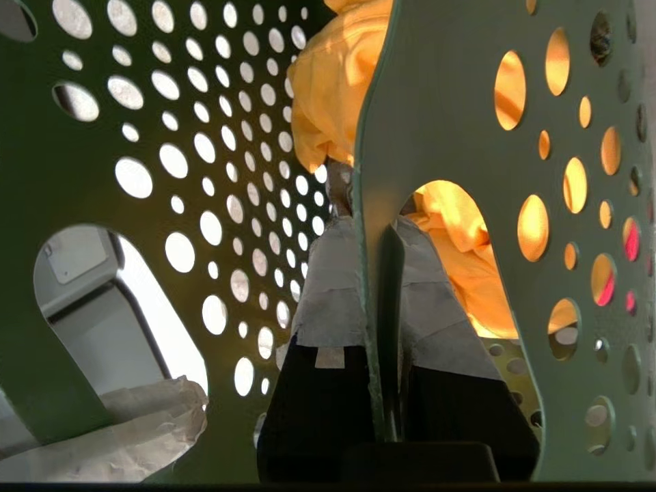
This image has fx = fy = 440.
checking depth order, point <32, 381> or point <118, 339> nearer the camera? Tell me briefly.
It looks like point <32, 381> is nearer.
Between point <126, 443> and point <90, 315>, how much farther out is the latter? [mm] Tell me briefly.
Estimated 828 millimeters.
Please report the distance between the lens and point <57, 383>. [mm] Tell me briefly.
Roughly 152 millimeters from the viewpoint.
What's the distance to point <74, 449> from the camera position? [mm] Tell me briefly.
It's roughly 153 millimeters from the lens.
What's the range from the camera to point <65, 461>? [mm] Tell me briefly.
It's about 149 millimeters away.
So how far is point <74, 449> from point <32, 381>? [mm] Tell me briefly.
Straight line: 28 millimeters.
